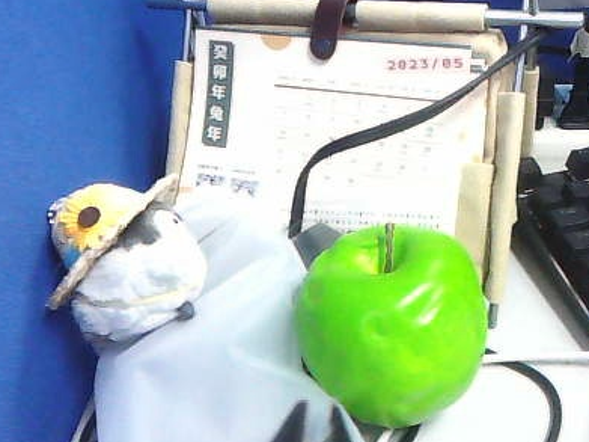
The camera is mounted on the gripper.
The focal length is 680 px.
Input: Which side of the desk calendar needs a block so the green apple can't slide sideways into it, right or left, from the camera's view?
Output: Right.
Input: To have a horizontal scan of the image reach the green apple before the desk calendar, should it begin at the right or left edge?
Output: Right.
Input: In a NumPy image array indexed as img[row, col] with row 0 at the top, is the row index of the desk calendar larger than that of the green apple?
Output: No.
